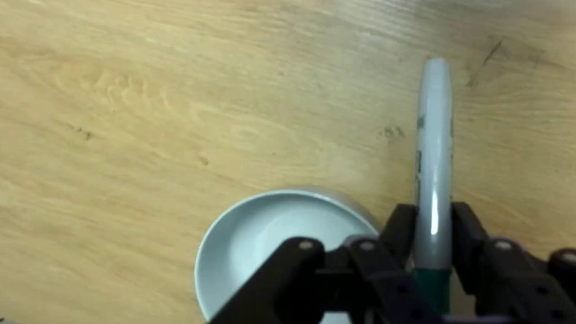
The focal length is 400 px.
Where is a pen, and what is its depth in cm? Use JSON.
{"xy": [435, 153], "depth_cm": 16.4}
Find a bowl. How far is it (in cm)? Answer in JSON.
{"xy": [215, 257], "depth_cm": 36.9}
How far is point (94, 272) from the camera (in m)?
0.452
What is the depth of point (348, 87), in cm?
35.9
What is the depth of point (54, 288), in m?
0.466
